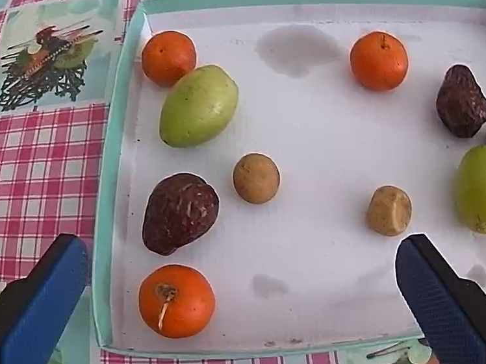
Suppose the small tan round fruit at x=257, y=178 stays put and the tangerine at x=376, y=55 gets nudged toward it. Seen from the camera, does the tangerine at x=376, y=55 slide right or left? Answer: left
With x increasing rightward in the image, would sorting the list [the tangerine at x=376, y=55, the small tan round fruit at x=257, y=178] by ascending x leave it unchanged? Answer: no
